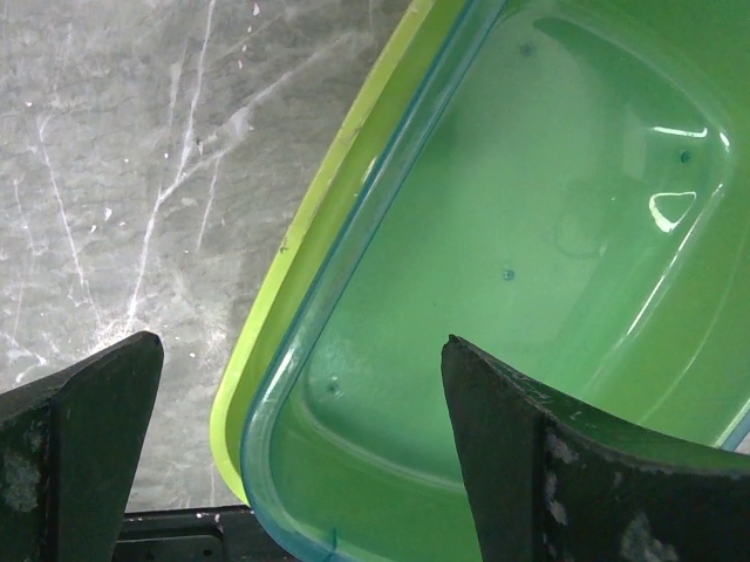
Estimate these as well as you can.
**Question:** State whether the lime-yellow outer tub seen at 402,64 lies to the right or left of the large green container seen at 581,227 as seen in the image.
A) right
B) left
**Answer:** B) left

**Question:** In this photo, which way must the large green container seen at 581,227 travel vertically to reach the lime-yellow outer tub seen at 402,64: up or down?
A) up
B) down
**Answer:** A) up

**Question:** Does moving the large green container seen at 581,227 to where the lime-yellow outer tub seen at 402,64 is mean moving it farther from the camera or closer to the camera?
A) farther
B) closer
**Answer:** B) closer

